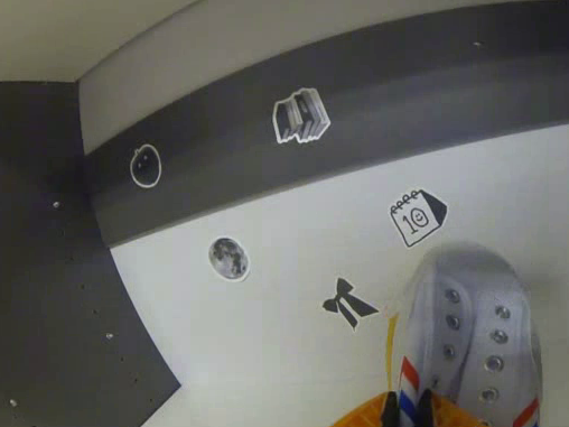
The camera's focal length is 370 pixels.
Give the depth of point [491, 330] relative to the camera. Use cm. 13 centimeters
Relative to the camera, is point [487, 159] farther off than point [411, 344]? Yes
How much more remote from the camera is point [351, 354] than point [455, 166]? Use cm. 5 centimeters
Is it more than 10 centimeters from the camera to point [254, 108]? Yes
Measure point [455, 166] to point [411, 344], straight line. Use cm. 15 centimeters
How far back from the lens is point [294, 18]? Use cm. 26 centimeters
